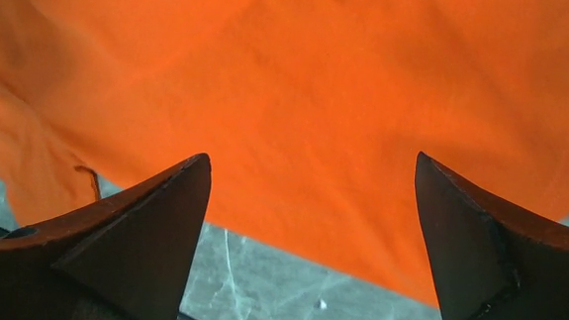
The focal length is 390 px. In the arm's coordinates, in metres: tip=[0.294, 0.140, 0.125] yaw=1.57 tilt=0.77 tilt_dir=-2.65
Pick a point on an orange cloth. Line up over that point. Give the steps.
Orange cloth: at (309, 33)
Going straight down, the gripper lands at: (389, 110)
Gap right in the picture ~ -0.055 m
Gap up in the picture ~ 0.048 m
Picture right, in the arm's axes = (cos(yaw), sin(yaw)) = (cos(1.57), sin(1.57)) = (0.001, 1.000)
Picture up, in the arm's axes = (-sin(yaw), cos(yaw)) = (-1.000, 0.001)
Move = gap right * picture right + gap up * picture up = -0.055 * (0.001, 1.000) + 0.048 * (-1.000, 0.001) = (-0.048, -0.055) m
Goal = tip + move = (0.294, 0.140) + (-0.048, -0.055) = (0.246, 0.085) m
Distance to move = sqrt((-0.048)**2 + (-0.055)**2) = 0.073 m
Already lined up (within 0.02 m)? 0.073 >= 0.02, so no
